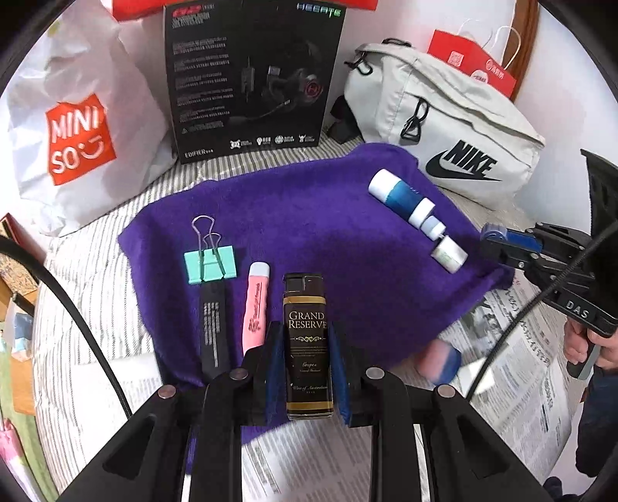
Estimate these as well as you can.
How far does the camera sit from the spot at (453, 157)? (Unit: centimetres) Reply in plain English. Maybe 27 centimetres.
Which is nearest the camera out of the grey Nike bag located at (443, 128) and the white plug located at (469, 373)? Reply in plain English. The white plug is nearer.
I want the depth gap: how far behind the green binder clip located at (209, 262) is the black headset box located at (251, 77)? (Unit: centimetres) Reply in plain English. Roughly 3 centimetres.
